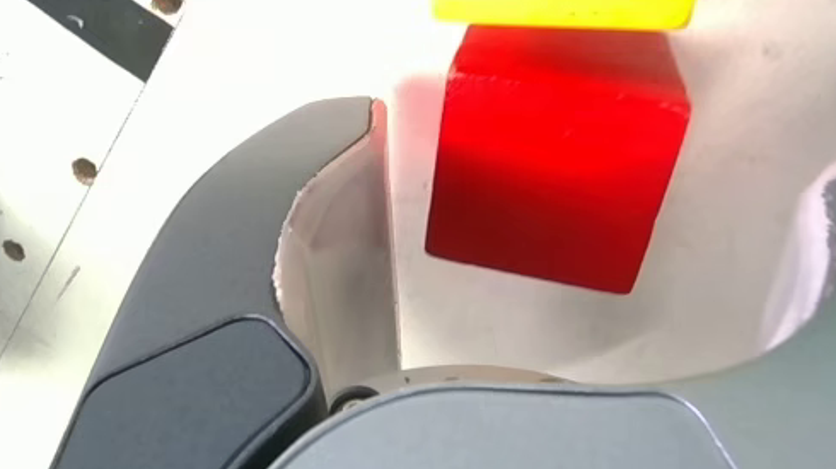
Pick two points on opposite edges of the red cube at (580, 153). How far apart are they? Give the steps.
Real size ≈ 3.9 cm
Edge pixels: (441, 130), (673, 169)
Size in the image = √((673 - 441)² + (169 - 130)²) = 235 px
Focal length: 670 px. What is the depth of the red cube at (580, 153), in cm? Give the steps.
Depth = focal length × real size / size in the image = 670 × 3.9 / 235 = 11.1 cm
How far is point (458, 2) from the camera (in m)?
0.107
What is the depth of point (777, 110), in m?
0.142
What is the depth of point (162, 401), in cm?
6.5
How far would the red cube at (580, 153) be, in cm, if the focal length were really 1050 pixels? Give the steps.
Depth = focal length × real size / size in the image = 1050 × 3.9 / 235 = 17.4 cm
